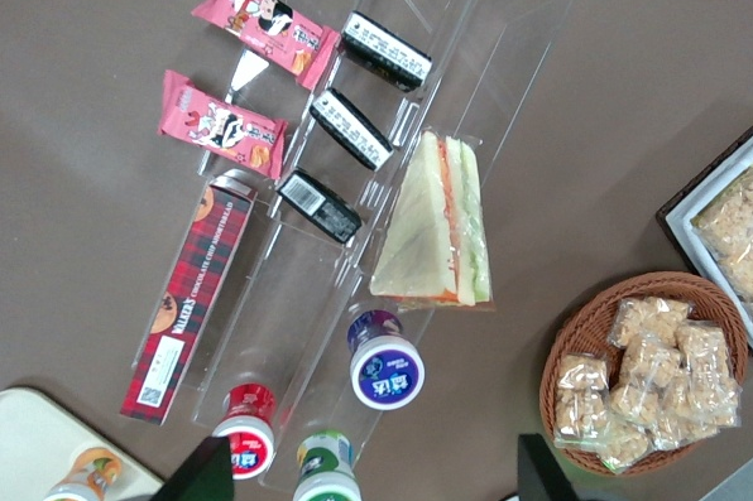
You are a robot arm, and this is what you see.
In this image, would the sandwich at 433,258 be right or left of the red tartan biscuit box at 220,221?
right

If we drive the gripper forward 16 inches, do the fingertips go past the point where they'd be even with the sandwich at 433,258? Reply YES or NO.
YES

